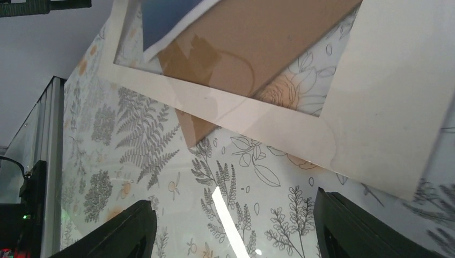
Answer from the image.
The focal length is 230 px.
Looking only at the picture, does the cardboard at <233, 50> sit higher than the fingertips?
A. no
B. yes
B.
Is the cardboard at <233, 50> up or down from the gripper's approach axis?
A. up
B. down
A.
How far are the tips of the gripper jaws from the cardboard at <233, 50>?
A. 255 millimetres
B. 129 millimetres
B.
